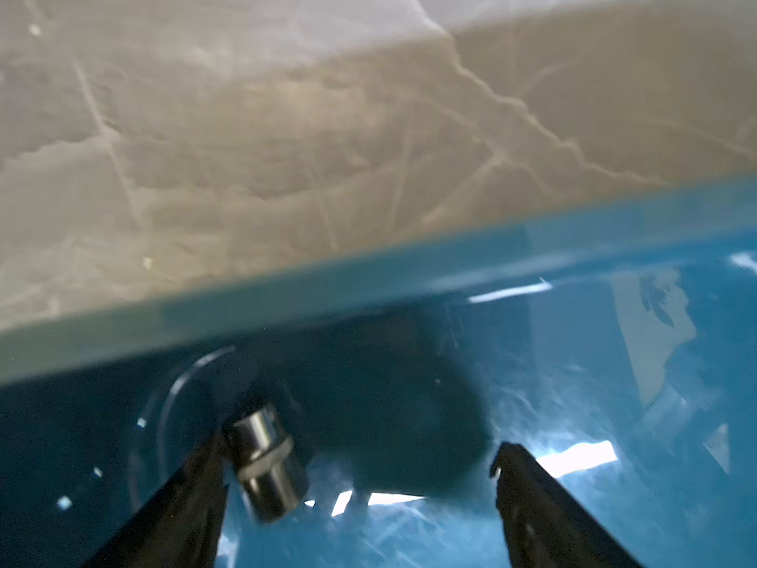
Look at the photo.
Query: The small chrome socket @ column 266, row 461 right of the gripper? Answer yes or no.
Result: no
